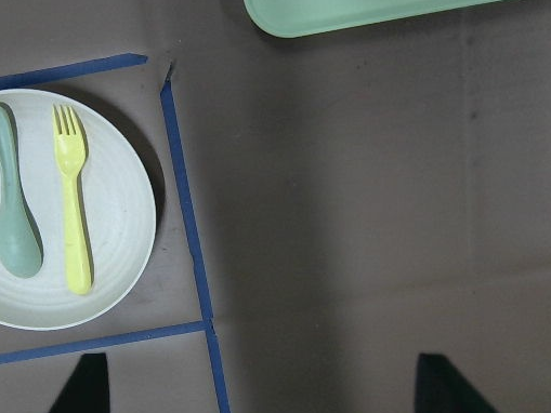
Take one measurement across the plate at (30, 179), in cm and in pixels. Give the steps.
True size ≈ 21.1 cm
Edges: (30, 90), (30, 329)
Size in the image = 329 - 90 = 239 px
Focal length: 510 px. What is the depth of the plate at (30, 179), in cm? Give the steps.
Depth = focal length × true size / size in the image = 510 × 21.1 / 239 = 45.0 cm
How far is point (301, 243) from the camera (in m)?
0.447
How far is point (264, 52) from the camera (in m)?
0.403
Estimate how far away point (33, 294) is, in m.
0.453
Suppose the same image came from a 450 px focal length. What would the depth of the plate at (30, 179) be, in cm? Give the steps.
Depth = focal length × true size / size in the image = 450 × 21.1 / 239 = 39.7 cm
